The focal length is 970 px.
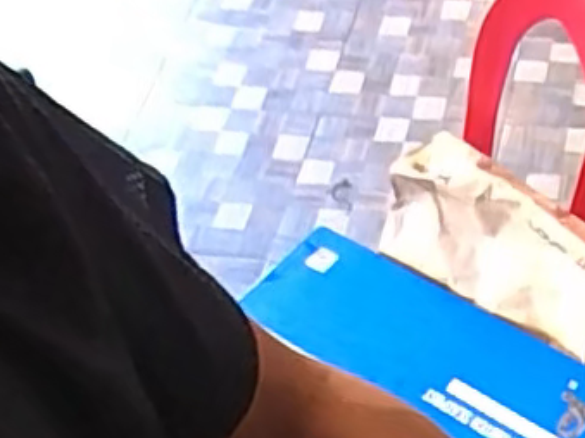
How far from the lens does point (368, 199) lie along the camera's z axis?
1.933 m

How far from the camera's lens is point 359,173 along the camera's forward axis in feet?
6.509

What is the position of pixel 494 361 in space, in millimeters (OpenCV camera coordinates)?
(231, 162, 1096)

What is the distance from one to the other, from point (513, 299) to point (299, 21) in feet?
4.557

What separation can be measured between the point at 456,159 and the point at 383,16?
1227 millimetres

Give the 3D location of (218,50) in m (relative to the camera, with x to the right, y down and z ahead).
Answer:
(-0.150, -0.376, 2.369)

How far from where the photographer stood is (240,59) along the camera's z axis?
231.7 cm

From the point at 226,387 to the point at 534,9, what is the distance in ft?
2.770

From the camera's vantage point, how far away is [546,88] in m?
2.077

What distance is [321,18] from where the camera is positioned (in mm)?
2348

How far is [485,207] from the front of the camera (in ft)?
3.571

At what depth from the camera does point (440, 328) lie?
115.6 centimetres

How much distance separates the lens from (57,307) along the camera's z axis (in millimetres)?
286

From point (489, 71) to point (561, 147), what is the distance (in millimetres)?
821

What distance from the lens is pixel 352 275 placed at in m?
1.246

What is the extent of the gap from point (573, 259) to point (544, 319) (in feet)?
0.323

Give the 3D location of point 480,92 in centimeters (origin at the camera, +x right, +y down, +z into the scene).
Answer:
(23.3, -15.7, 120.7)
